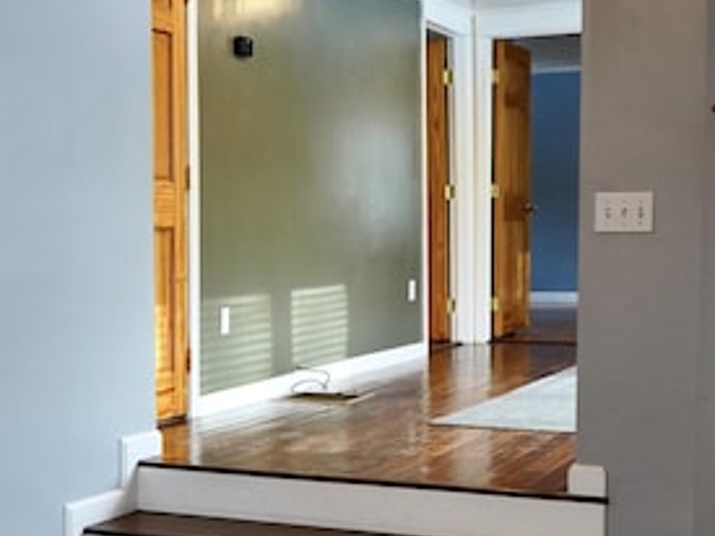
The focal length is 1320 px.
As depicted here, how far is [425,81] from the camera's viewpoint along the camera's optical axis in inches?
325

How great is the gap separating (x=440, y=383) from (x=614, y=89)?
10.3 ft

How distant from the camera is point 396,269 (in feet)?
25.7

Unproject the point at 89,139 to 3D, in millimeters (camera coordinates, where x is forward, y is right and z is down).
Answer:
(4291, -871, -419)

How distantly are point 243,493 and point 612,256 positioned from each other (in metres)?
1.45

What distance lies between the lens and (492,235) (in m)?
8.87

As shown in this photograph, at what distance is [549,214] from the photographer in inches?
497

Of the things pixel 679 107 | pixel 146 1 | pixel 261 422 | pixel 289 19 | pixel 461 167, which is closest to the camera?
pixel 679 107

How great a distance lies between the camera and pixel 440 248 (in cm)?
871

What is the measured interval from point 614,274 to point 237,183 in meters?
2.53

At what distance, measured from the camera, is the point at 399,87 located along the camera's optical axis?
25.6 ft

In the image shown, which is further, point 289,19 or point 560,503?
point 289,19

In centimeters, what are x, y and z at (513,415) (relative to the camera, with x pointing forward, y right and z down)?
(568, 66, 63)

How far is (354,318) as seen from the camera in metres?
7.28

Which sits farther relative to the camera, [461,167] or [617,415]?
[461,167]

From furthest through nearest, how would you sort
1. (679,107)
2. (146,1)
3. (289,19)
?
(289,19) → (146,1) → (679,107)

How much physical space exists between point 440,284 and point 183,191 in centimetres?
342

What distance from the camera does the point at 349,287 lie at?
7.21 m

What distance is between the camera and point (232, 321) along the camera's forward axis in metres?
6.03

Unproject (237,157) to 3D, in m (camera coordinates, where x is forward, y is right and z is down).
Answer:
(6.09, -0.55, -0.51)

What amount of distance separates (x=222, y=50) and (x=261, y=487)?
7.63ft

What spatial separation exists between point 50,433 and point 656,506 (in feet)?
6.11
